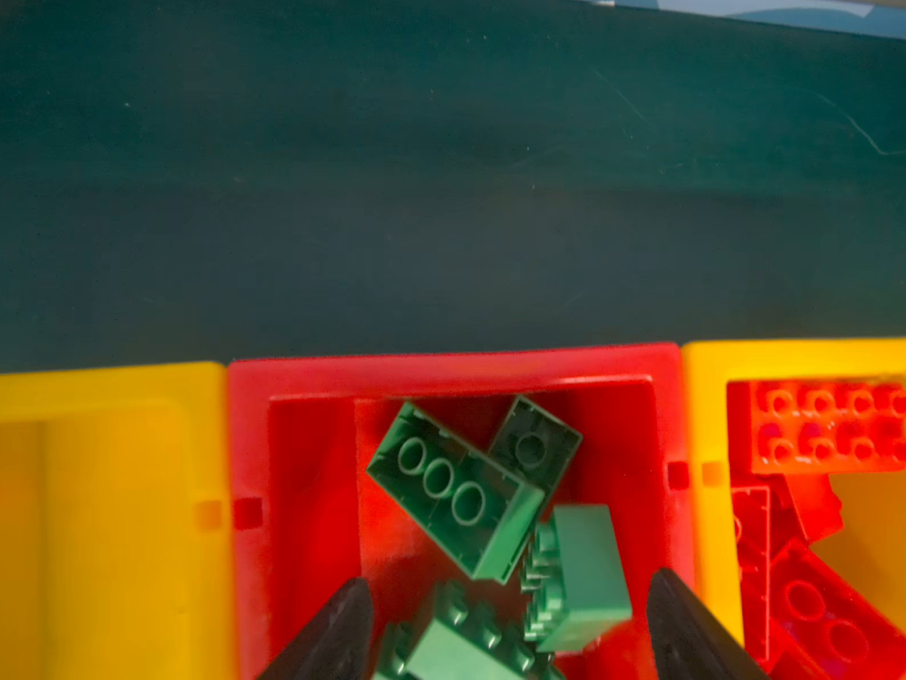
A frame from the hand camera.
- Relative to the gripper's current aim, how far over and up or down is the yellow bin at pixel (862, 358)?
A: left 10.9 centimetres, down 3.3 centimetres
B: right 10.9 centimetres, up 3.3 centimetres
C: left 10.9 centimetres, up 3.3 centimetres
D: right 10.9 centimetres, down 3.3 centimetres
- B
- Relative to my fingertips, how far to the side is the red bin at pixel (454, 366)?
- Left 1.4 centimetres
- In the end effector frame, what up/down move lines me up with the red bin at pixel (454, 366)?
A: down 3.8 centimetres
B: up 3.8 centimetres
- B
